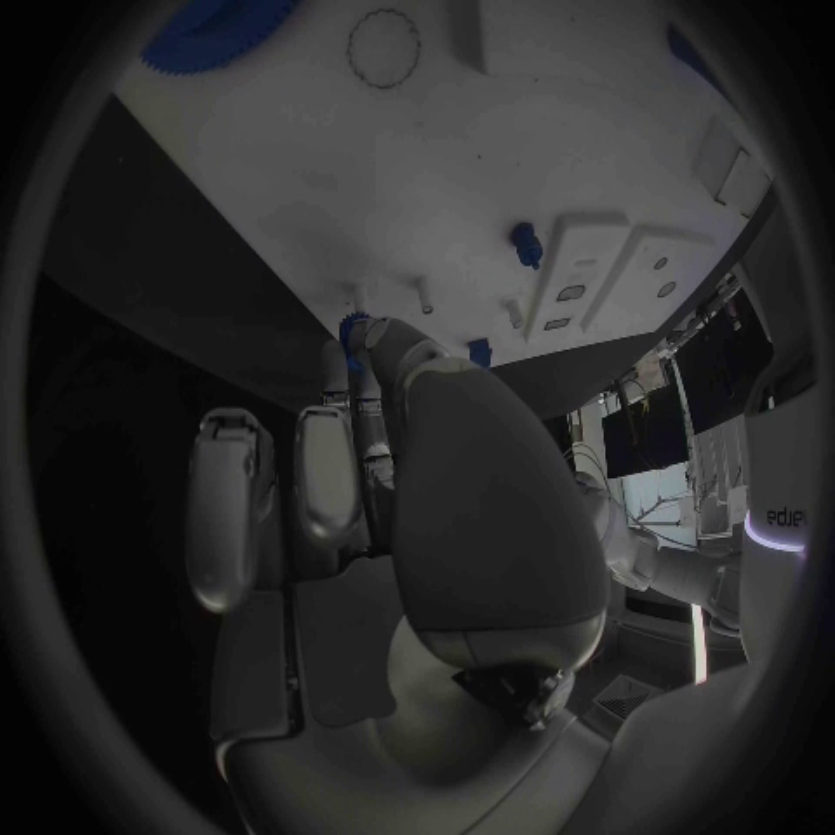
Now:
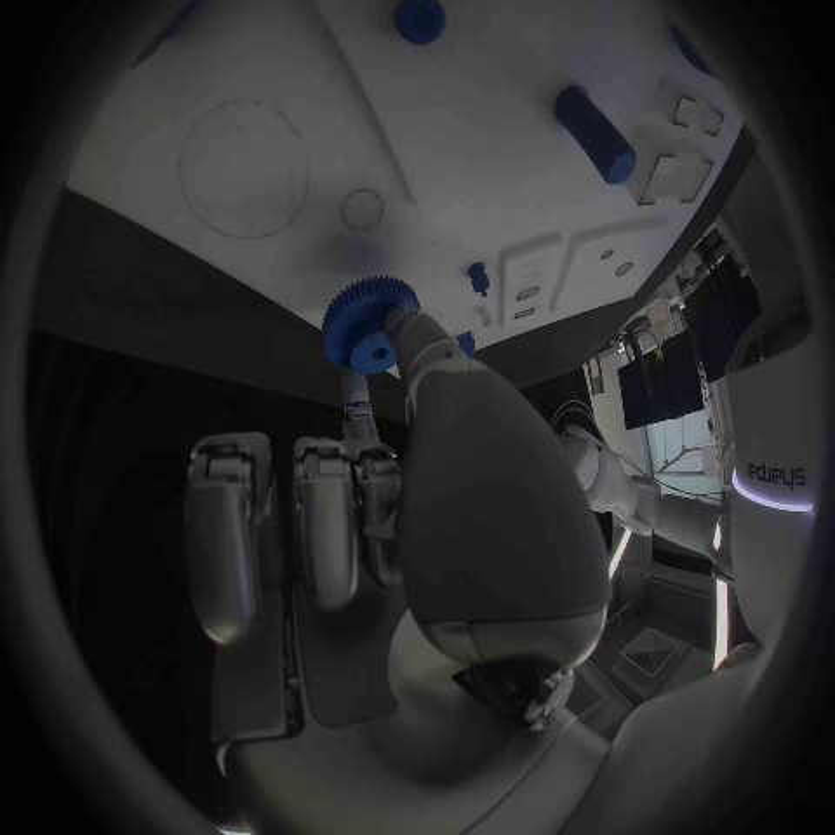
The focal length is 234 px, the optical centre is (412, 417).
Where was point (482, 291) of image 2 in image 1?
[534, 263]
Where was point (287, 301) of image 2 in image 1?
[239, 213]
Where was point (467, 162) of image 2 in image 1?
[568, 23]
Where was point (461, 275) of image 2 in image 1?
[502, 240]
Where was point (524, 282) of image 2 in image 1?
[574, 274]
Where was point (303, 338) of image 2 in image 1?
[260, 294]
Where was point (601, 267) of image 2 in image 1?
[647, 281]
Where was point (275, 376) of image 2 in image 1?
[224, 355]
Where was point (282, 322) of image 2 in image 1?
[230, 256]
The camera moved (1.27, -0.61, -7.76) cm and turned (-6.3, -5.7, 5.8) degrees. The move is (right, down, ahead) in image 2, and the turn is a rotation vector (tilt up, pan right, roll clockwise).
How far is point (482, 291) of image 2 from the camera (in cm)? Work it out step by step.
Match in image 1: (534, 263)
Lens distortion: too large to triangulate
Depth ≈ 16.9 cm
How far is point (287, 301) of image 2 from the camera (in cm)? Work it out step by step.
Match in image 1: (239, 213)
Lens distortion: too large to triangulate
Depth ≈ 15.1 cm
